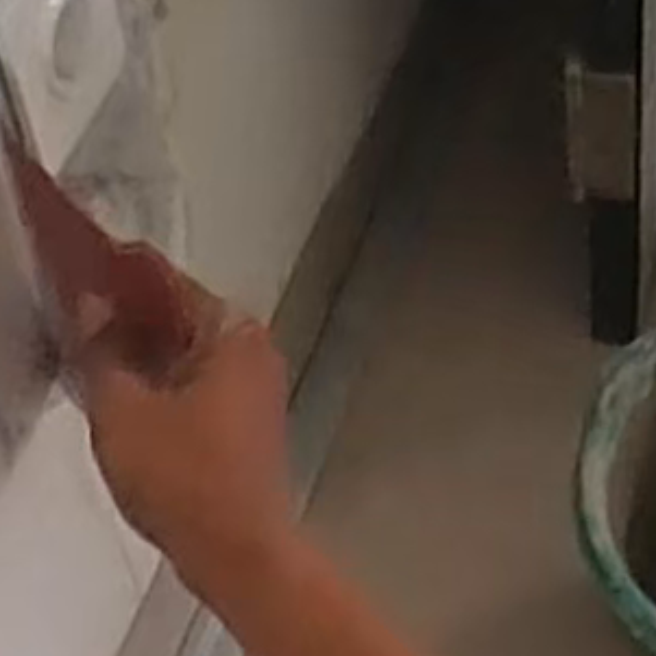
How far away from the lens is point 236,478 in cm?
49.2

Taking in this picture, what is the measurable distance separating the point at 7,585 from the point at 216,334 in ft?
0.730

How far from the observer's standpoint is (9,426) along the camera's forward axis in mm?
636

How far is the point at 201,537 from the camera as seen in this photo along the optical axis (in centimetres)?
49.1

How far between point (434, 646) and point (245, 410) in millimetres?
612

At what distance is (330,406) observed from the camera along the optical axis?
1.097 meters

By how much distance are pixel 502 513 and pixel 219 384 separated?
23.53 inches

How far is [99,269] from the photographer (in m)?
0.559

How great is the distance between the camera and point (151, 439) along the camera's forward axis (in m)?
0.502

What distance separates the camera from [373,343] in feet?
3.587

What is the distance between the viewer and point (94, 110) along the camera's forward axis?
0.651 metres

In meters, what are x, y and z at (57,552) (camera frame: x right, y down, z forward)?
(-0.132, 0.110, 0.719)

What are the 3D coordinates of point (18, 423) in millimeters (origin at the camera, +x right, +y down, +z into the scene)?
(-135, 42, 644)

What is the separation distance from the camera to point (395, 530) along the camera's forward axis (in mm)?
1084

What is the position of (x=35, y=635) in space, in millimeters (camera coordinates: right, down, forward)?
(-144, 151, 722)

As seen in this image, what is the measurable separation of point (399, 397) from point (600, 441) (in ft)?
0.967
